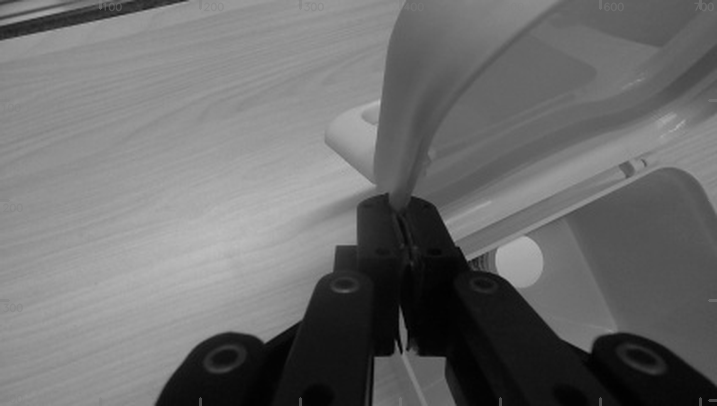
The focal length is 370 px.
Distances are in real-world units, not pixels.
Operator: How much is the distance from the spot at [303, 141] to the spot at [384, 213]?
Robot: 239 mm.
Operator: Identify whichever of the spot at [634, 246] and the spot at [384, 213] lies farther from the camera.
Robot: The spot at [634, 246].
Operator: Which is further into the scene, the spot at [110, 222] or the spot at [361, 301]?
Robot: The spot at [110, 222].
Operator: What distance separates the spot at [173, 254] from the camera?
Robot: 299 mm.
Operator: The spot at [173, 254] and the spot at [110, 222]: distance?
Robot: 56 mm.
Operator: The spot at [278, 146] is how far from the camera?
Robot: 324 mm.
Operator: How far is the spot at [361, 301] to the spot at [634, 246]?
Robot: 314 mm.
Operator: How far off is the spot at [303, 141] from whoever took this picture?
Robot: 328 mm.
